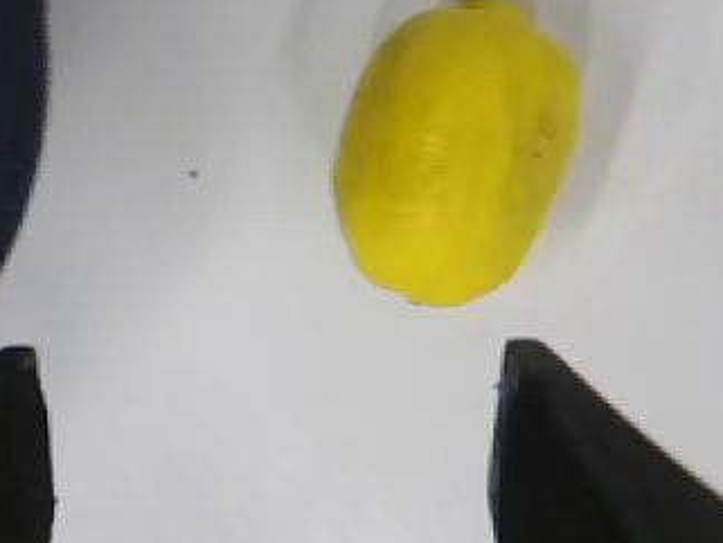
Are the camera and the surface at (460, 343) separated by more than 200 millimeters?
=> yep
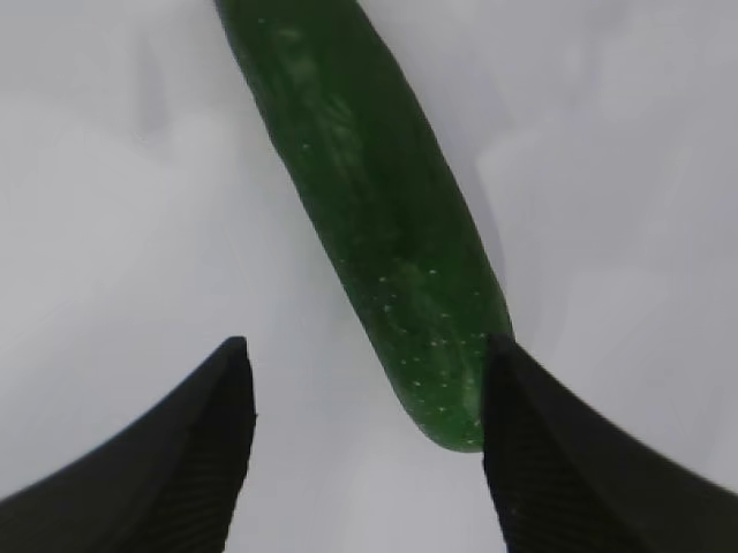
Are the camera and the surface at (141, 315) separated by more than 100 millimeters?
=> yep
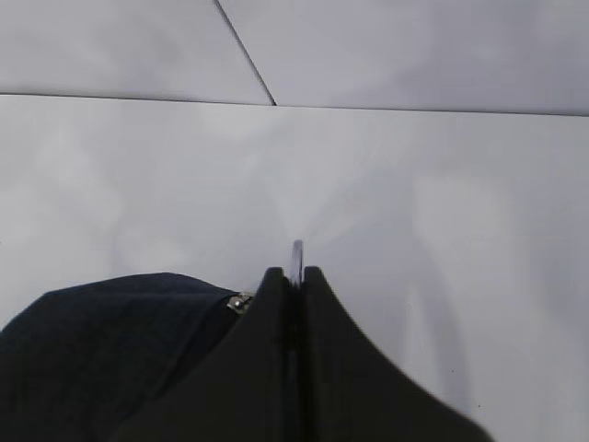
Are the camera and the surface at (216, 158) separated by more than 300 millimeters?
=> yep
